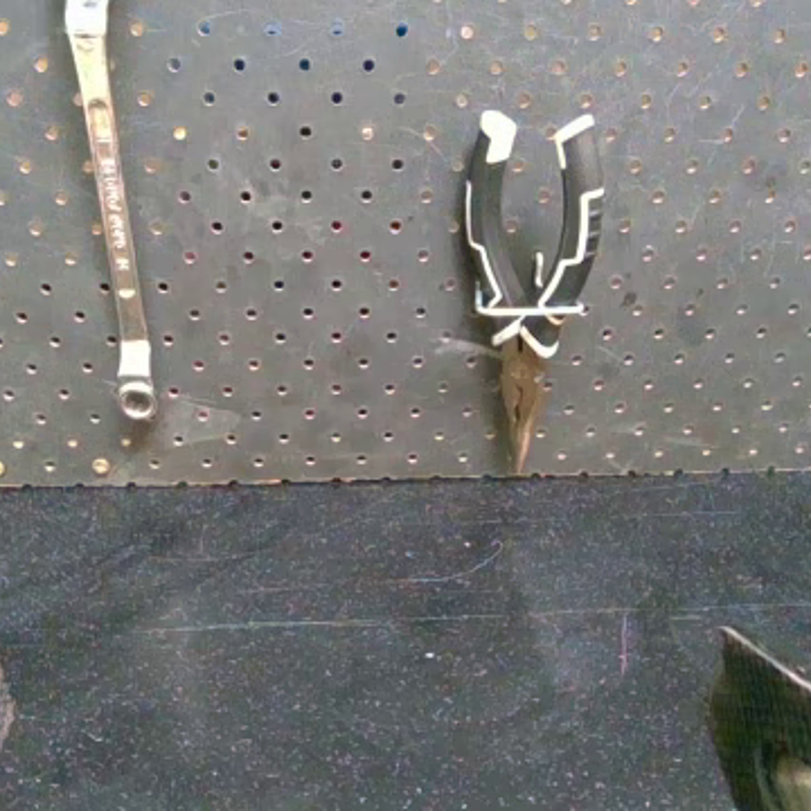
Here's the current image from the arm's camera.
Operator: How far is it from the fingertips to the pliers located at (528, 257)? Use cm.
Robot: 26.9 centimetres.
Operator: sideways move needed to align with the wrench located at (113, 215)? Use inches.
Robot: That's 4.3 inches left.
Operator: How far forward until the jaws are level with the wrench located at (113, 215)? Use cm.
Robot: That'd be 23.5 centimetres.
